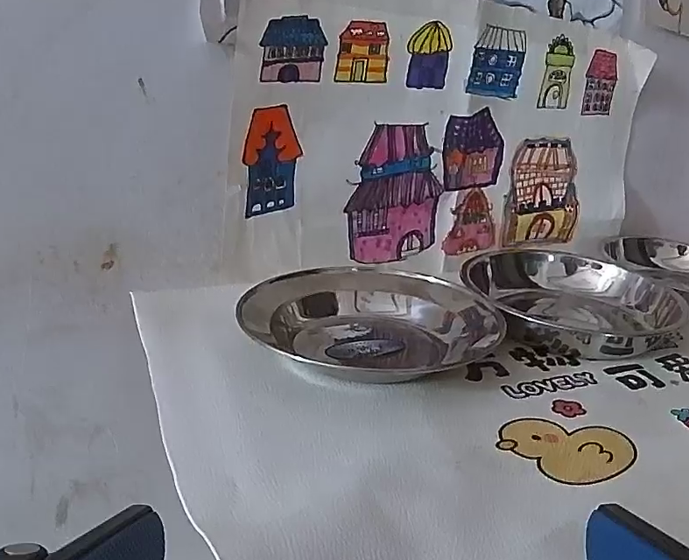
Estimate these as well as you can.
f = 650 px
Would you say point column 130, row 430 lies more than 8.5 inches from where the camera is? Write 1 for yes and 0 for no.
1

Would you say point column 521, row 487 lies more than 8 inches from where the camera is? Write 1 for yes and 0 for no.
1

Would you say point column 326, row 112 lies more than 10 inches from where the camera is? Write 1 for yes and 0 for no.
1

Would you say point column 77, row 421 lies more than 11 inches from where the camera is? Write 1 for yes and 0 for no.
1

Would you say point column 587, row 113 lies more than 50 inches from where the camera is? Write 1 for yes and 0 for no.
0

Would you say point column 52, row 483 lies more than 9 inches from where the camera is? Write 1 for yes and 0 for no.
1

